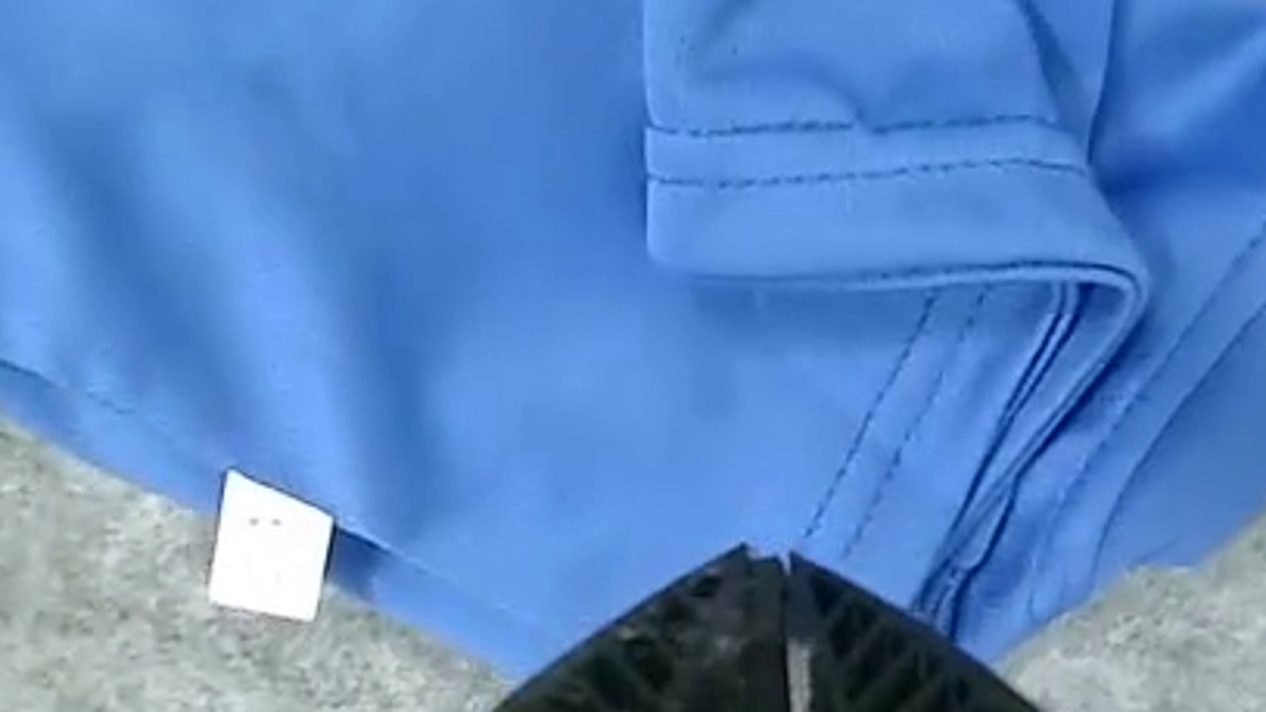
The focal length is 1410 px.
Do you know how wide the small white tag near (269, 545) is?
1.6 centimeters
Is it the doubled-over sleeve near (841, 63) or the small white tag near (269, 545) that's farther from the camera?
the small white tag
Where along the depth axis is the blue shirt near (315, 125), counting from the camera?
19.0 centimeters
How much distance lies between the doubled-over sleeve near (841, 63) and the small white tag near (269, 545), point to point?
10.9 centimeters
